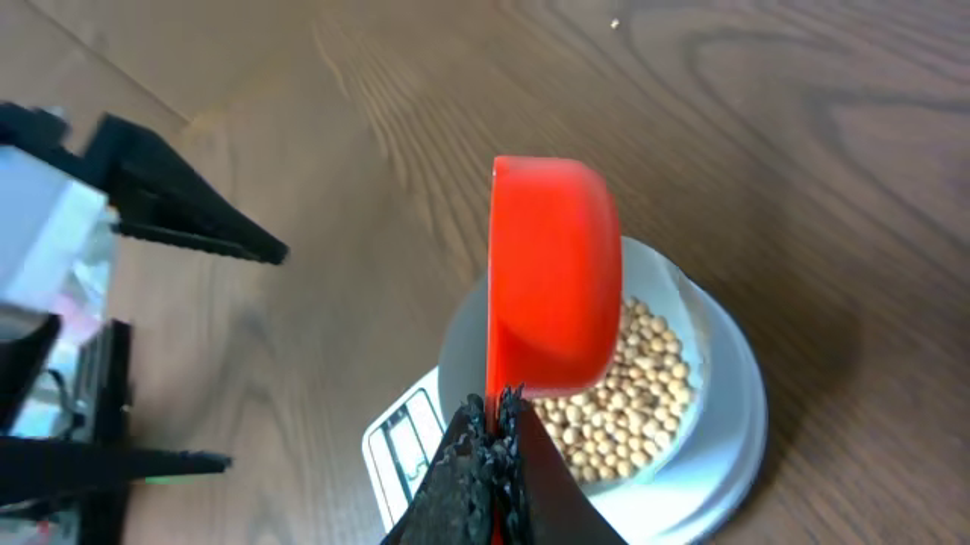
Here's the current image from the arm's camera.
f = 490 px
The depth of the red-orange plastic scoop is 0.109 m.
The length of the red-orange plastic scoop is about 0.057 m.
The real width of the red-orange plastic scoop is roughly 0.030 m.
